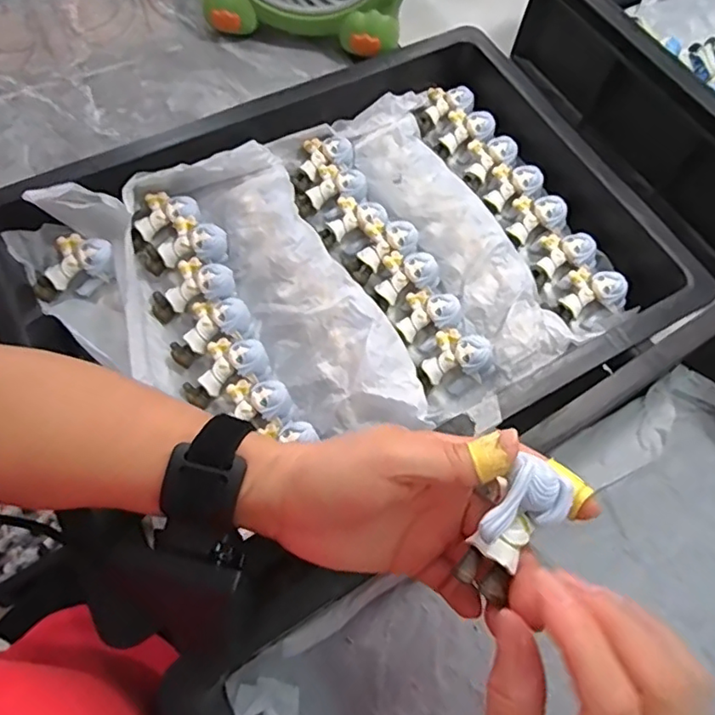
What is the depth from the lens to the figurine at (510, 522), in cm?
24.0
